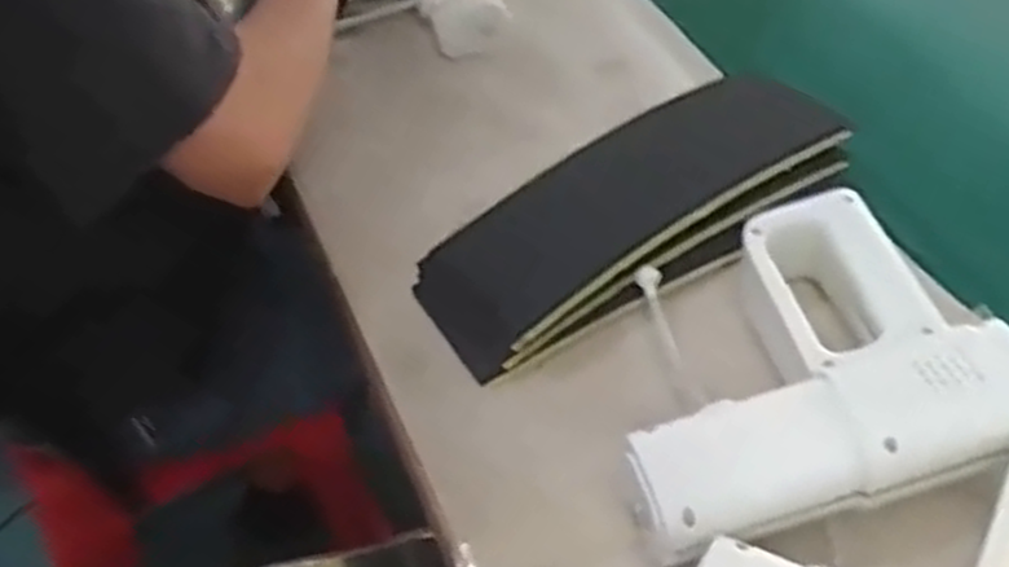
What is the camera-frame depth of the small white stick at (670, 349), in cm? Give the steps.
Edges: (643, 265), (697, 408)
Physical span parallel to the image plane ≈ 9.5 cm
Apparent span = √((697 − 643)² + (408 − 265)²) = 153 px
Focal length ≈ 1030 px
Depth = focal length × physical span ÷ apparent span = 1030 × 9.5 ÷ 153 = 64.0 cm
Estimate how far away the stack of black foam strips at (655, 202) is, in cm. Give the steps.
Edges: (442, 332), (800, 91)
Physical span parallel to the image plane ≈ 28.5 cm
Apparent span = √((800 − 442)² + (332 − 91)²) = 432 px
Depth = focal length × physical span ÷ apparent span = 1030 × 28.5 ÷ 432 = 68.0 cm
